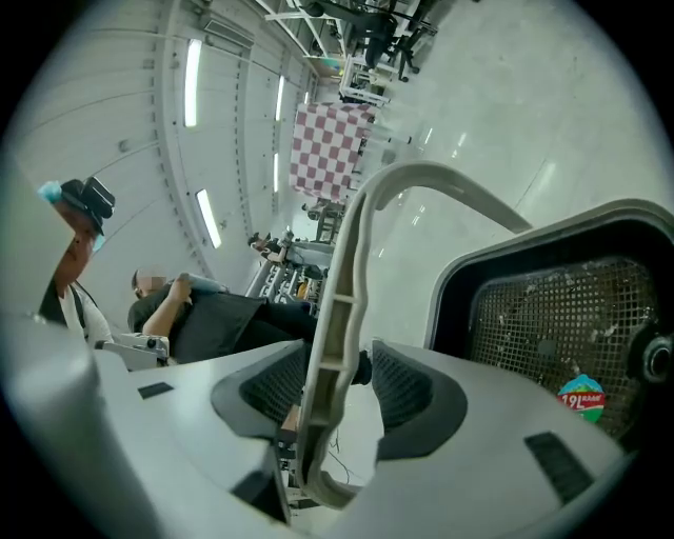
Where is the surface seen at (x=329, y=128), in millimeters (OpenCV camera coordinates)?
(-49, -772, 734)

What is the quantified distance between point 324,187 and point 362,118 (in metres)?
0.480

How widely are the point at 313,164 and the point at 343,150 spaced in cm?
20.8

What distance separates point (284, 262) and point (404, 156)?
1.621m

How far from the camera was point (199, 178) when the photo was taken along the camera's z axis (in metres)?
1.673

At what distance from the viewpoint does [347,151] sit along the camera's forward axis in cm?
82.0

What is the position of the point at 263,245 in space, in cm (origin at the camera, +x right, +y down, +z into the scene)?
(-89.6, -23.7, 181.4)

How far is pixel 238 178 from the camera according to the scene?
99.47 inches

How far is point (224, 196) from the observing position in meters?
2.346

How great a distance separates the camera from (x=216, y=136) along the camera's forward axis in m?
1.621

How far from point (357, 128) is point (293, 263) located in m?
1.535

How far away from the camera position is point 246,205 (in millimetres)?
2971

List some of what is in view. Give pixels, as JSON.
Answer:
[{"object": "basket", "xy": [558, 311]}, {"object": "handle", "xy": [344, 284]}]

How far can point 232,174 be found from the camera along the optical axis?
2.320 m

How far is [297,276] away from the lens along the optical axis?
320.3cm
